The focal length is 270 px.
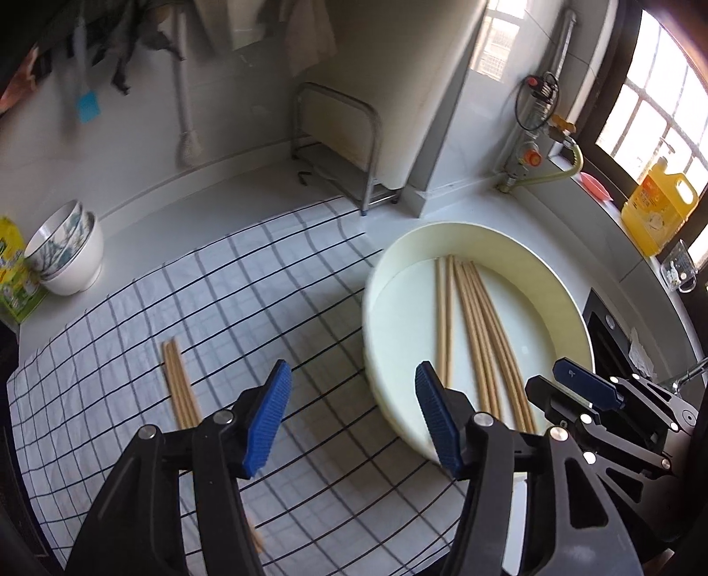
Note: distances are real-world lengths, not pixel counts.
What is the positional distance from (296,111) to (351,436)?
1.636ft

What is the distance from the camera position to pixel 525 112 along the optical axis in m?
0.374

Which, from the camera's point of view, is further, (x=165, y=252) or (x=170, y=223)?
(x=170, y=223)

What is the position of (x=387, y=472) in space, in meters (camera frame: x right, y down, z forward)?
(0.033, 0.166, 0.217)

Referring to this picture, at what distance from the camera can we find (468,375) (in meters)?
0.258

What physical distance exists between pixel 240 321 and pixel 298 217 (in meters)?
0.154

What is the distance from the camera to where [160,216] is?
0.357m

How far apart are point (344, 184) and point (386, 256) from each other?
0.689 feet

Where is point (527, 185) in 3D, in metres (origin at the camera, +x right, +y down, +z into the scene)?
(0.403, -0.259, 0.494)

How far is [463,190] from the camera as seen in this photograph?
45.4 centimetres

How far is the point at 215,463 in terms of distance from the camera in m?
0.053

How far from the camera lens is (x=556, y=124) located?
338 millimetres

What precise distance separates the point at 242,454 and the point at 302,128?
50.7cm

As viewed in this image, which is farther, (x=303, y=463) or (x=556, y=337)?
(x=556, y=337)

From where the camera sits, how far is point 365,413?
24.9 cm

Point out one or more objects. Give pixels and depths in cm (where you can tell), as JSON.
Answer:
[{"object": "checked cloth", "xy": [229, 291], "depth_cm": 30.0}, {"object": "yellow bottle", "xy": [659, 212]}, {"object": "round cream basin", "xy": [397, 247], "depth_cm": 27.6}, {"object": "metal rack", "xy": [375, 140], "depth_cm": 30.0}]

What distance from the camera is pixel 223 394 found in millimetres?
237

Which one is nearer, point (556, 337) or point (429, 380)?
point (429, 380)
